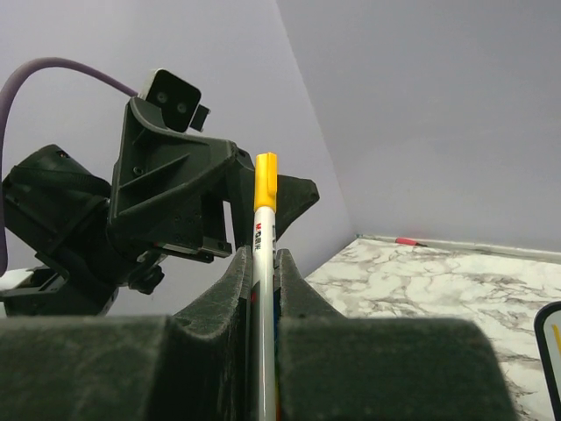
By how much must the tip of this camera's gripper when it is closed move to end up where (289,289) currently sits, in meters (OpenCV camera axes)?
(0.008, 0.003, -0.049)

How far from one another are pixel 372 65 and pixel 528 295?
525 millimetres

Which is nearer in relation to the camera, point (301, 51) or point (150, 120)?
point (150, 120)

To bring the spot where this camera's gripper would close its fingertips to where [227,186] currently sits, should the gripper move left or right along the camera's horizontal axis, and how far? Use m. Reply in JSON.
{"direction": "left", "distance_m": 0.035}

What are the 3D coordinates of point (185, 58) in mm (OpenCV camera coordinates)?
(-203, -321, 708)

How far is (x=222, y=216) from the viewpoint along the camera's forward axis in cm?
26.5

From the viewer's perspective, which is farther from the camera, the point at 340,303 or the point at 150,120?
the point at 340,303

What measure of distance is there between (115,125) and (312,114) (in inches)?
19.40

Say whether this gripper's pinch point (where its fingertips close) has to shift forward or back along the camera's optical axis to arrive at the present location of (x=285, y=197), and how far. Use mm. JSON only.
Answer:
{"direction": "forward", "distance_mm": 55}

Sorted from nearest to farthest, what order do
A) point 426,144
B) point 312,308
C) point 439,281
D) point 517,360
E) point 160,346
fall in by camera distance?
point 160,346
point 312,308
point 517,360
point 439,281
point 426,144

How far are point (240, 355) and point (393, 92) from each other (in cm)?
74.3

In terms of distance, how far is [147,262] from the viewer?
0.885 feet

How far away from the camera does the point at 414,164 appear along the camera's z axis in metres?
0.768

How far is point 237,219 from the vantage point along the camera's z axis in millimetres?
236

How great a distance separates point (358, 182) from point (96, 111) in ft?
2.063

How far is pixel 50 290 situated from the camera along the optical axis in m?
0.264

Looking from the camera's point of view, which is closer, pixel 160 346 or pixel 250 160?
pixel 160 346

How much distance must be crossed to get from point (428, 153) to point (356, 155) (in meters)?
0.197

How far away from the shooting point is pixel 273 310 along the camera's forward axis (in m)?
0.116

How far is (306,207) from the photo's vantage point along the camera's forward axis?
0.652 feet

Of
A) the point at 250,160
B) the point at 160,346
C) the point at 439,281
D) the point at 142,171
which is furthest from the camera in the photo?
the point at 439,281

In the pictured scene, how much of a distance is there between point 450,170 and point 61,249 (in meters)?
0.695

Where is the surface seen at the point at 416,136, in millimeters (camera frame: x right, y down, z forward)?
(285, -164, 731)

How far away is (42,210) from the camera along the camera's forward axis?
0.249 m

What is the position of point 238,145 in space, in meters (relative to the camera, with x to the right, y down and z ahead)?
(-0.102, -0.155, 0.788)

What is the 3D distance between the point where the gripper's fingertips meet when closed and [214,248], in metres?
0.099

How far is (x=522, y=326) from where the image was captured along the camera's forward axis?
19.50 inches
